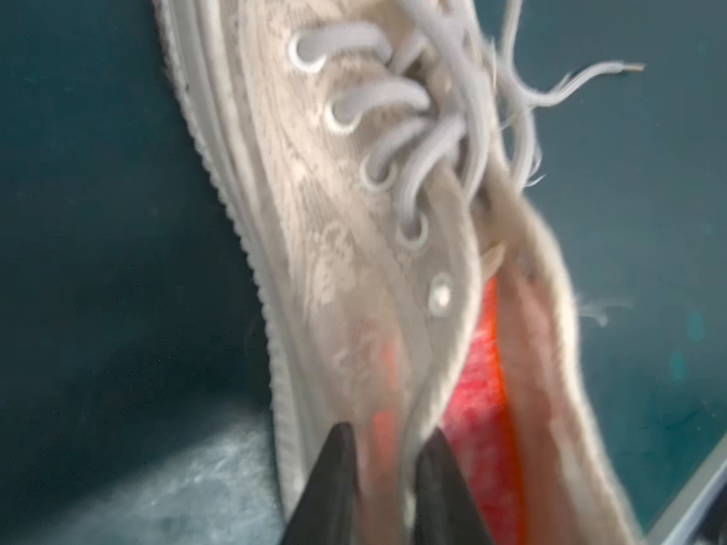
### Robot self-check: advance 6 cm in gripper direction; still short of the shoe at (344,164)?
No

### The shoe at (344,164) is the target. How far do I shift sideways and vertically to align? Measure in centimetres. Answer in a sentence.
Move 1.1 cm to the left and 4.8 cm up to align with the shoe at (344,164).

